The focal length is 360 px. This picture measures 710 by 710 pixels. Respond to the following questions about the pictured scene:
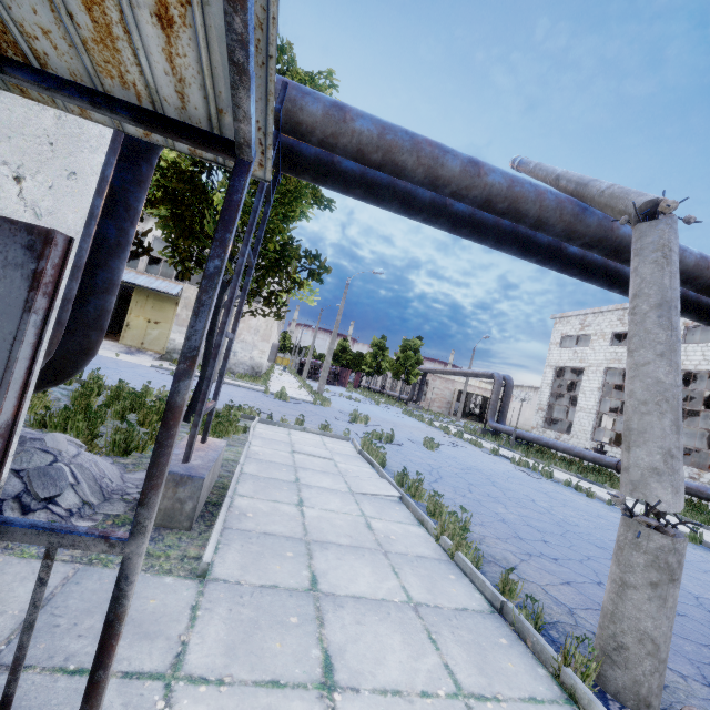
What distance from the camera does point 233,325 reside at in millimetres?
5191

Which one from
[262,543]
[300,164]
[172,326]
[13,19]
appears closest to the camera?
[13,19]

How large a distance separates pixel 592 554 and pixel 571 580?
1896mm

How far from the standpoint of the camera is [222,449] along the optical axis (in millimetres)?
5102

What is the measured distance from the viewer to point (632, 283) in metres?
3.78

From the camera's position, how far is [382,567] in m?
4.11

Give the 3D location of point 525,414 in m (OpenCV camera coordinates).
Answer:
(29.26, 10.20, 61.00)

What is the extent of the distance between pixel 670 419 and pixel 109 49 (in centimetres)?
462

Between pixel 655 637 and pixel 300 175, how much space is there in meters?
6.51

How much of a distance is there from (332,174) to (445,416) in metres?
42.2

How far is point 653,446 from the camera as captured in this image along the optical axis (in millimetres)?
3191

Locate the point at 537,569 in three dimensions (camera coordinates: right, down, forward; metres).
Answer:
(2.65, 3.11, 5.15)

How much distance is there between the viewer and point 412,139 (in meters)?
4.50

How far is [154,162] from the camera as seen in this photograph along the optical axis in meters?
5.01

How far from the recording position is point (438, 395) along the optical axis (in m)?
47.8

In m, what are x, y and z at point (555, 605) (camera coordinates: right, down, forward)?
(2.40, 2.99, 4.25)

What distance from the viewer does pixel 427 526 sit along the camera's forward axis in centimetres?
557

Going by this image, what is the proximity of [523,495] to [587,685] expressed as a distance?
7824 millimetres

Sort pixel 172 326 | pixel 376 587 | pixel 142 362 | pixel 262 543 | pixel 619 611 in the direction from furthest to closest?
1. pixel 172 326
2. pixel 142 362
3. pixel 262 543
4. pixel 376 587
5. pixel 619 611

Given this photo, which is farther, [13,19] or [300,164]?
[300,164]

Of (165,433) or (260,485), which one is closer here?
(165,433)

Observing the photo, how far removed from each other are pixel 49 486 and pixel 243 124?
3.92m

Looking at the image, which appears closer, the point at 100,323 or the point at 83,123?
the point at 83,123
